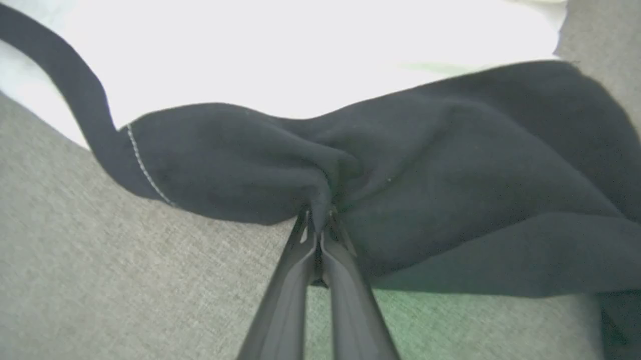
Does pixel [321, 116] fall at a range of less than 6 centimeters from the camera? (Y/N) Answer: N
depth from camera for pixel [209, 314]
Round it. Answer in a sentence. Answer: Pixel [209, 314] sits about 10 centimeters away.
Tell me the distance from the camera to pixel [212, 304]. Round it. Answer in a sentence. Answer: Pixel [212, 304] sits about 10 centimeters away.
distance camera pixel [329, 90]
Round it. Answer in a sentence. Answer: It's 10 centimeters away.
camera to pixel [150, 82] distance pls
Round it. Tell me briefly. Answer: Estimated at 10 centimeters.
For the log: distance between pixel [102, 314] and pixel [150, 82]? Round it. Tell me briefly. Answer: Just about 11 centimeters.
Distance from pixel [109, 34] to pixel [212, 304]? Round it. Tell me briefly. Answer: Approximately 12 centimeters.
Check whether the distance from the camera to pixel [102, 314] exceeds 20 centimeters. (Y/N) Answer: N
